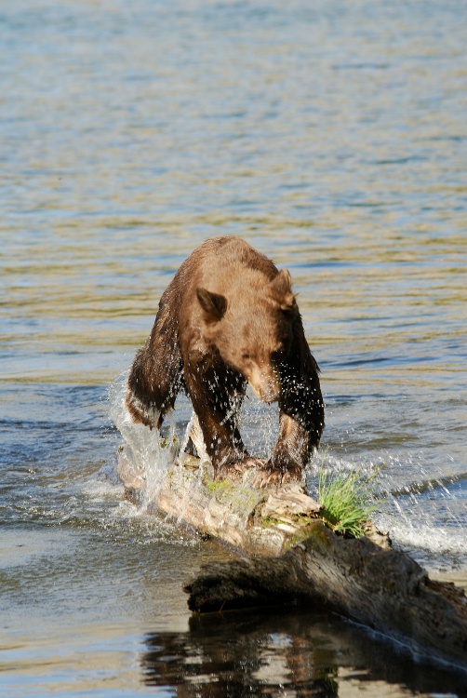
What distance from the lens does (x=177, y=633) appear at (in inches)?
485

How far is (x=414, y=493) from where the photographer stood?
675 inches

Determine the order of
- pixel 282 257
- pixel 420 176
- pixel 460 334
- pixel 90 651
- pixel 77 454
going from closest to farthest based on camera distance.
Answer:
pixel 90 651 → pixel 77 454 → pixel 460 334 → pixel 282 257 → pixel 420 176

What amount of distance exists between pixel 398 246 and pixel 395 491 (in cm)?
1713

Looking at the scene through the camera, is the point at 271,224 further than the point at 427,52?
No

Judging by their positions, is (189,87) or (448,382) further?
(189,87)

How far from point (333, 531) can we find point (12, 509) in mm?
4641

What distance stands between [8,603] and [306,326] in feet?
45.0

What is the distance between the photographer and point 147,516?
1652cm

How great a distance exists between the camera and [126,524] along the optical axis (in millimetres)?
16281

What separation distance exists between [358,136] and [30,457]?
3273cm

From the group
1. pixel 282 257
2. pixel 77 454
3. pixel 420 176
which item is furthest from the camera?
pixel 420 176

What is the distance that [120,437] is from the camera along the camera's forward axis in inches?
815

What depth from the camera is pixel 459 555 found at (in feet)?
47.5

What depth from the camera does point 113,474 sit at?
1808 centimetres

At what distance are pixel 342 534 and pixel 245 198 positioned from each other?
27.9 metres

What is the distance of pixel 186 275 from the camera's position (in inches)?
650

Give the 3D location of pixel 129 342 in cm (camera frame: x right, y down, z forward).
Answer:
(-109, -6, 2594)

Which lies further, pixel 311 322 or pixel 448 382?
pixel 311 322

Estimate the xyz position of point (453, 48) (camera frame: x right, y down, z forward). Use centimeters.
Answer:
(662, -903, 7406)

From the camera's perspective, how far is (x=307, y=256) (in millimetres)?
33344

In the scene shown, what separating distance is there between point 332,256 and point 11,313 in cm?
584

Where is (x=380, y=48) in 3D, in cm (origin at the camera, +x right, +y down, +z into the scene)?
(455, -932, 7644)
